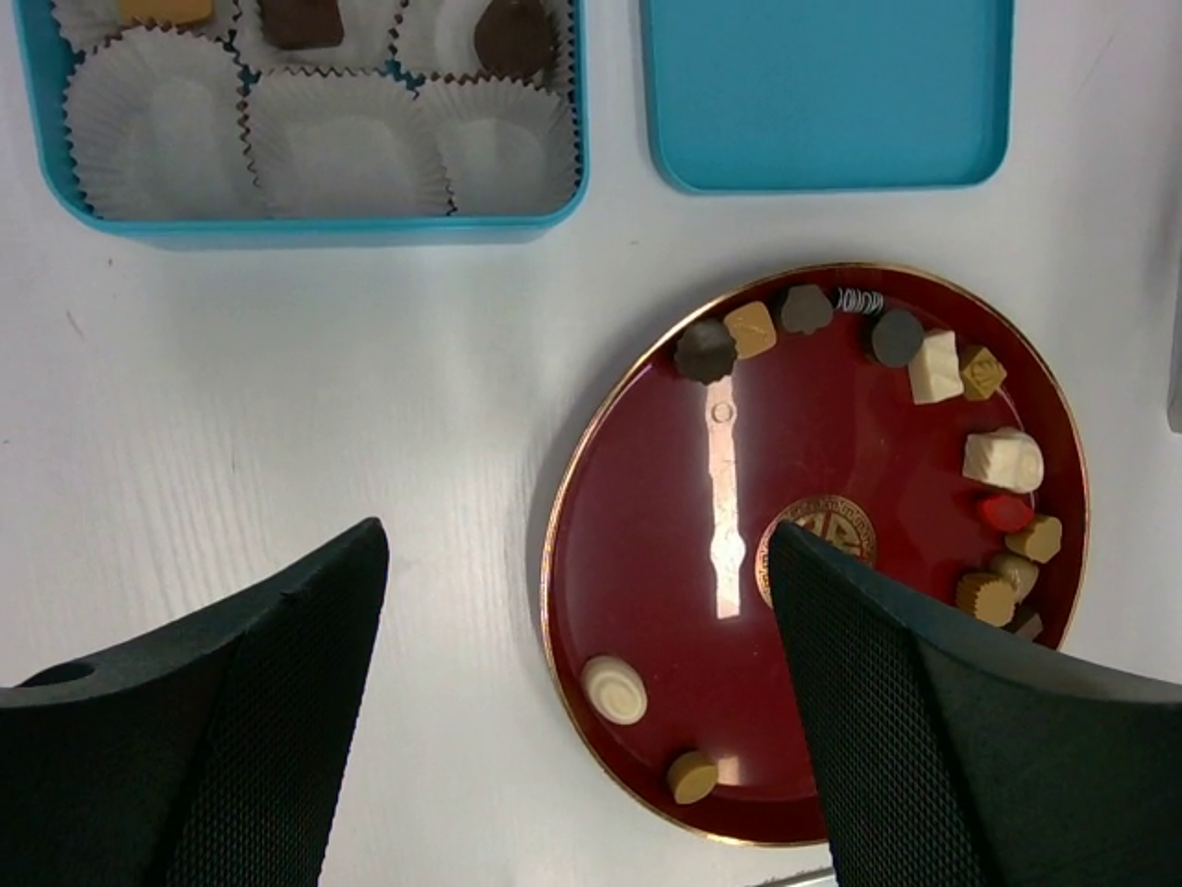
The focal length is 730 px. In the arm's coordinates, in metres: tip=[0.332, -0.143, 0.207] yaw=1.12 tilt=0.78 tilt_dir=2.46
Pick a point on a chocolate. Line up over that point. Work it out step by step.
Chocolate: pixel (514, 36)
Spot straight below the gripper: (486, 437)
Gap right in the image: about 0.011 m
Gap up in the image: about 0.165 m
Image right, in the arm's axes = (cos(yaw), sin(yaw)) = (cos(1.12), sin(1.12)) = (0.436, 0.900)
Image up, in the arm's axes = (-sin(yaw), cos(yaw)) = (-0.900, 0.436)
Move = gap right * image right + gap up * image up = 0.011 * (0.436, 0.900) + 0.165 * (-0.900, 0.436) = (-0.144, 0.082) m
Target = tip + move = (0.332, -0.143) + (-0.144, 0.082) = (0.188, -0.061) m
Distance to move = sqrt((-0.144)^2 + 0.082^2) = 0.166 m
Lined up before the move (within 0.02 m)? 0.166 >= 0.02, so no
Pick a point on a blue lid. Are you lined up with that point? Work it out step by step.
Blue lid: pixel (772, 93)
Spot straight below the gripper: (486, 437)
Gap right in the image: about 0.135 m
Gap up in the image: about 0.161 m
Image right, in the arm's axes = (cos(yaw), sin(yaw)) = (cos(1.12), sin(1.12)) = (0.436, 0.900)
Image up, in the arm's axes = (-sin(yaw), cos(yaw)) = (-0.900, 0.436)
Move = gap right * image right + gap up * image up = 0.135 * (0.436, 0.900) + 0.161 * (-0.900, 0.436) = (-0.086, 0.192) m
Target = tip + move = (0.332, -0.143) + (-0.086, 0.192) = (0.246, 0.049) m
Distance to move = sqrt((-0.086)^2 + 0.192^2) = 0.210 m
Lined up (within 0.02 m)? 0.210 >= 0.02, so no
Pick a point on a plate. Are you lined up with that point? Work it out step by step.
Plate: pixel (687, 470)
Spot straight below the gripper: (486, 437)
Gap right in the image: about 0.097 m
Gap up in the image: about -0.017 m
Image right, in the arm's axes = (cos(yaw), sin(yaw)) = (cos(1.12), sin(1.12)) = (0.436, 0.900)
Image up, in the arm's axes = (-sin(yaw), cos(yaw)) = (-0.900, 0.436)
Move = gap right * image right + gap up * image up = 0.097 * (0.436, 0.900) + (-0.017) * (-0.900, 0.436) = (0.058, 0.080) m
Target = tip + move = (0.332, -0.143) + (0.058, 0.080) = (0.390, -0.063) m
Distance to move = sqrt(0.058^2 + 0.080^2) = 0.099 m
Lined up (within 0.02 m)? 0.099 >= 0.02, so no
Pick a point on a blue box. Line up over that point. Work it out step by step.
Blue box: pixel (47, 56)
Spot straight below the gripper: (486, 437)
Gap right in the image: about -0.150 m
Gap up in the image: about 0.138 m
Image right, in the arm's axes = (cos(yaw), sin(yaw)) = (cos(1.12), sin(1.12)) = (0.436, 0.900)
Image up, in the arm's axes = (-sin(yaw), cos(yaw)) = (-0.900, 0.436)
Move = gap right * image right + gap up * image up = -0.150 * (0.436, 0.900) + 0.138 * (-0.900, 0.436) = (-0.190, -0.075) m
Target = tip + move = (0.332, -0.143) + (-0.190, -0.075) = (0.142, -0.218) m
Distance to move = sqrt((-0.190)^2 + (-0.075)^2) = 0.204 m
Lined up before the move (within 0.02 m)? 0.204 >= 0.02, so no
